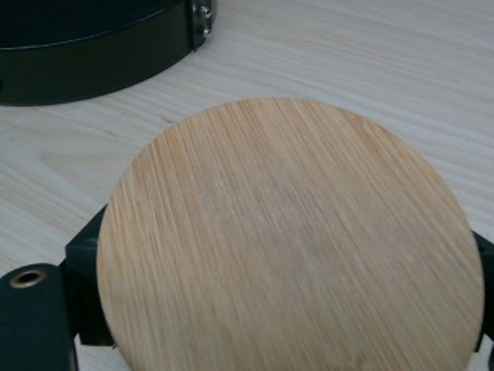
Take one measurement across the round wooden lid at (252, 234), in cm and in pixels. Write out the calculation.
Physical span ≈ 7.7 cm
Edges: (99, 234), (473, 234)
Span in the image = 473 − 99 = 374 px
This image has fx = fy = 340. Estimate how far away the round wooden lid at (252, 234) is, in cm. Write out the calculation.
Depth = focal length × physical span ÷ span in the image = 340 × 7.7 ÷ 374 = 7.0 cm
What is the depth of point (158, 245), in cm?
6.8
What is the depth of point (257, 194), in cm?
7.3
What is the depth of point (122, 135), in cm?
20.4
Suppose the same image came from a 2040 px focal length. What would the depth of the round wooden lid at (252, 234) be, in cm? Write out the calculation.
Depth = focal length × physical span ÷ span in the image = 2040 × 7.7 ÷ 374 = 42.0 cm
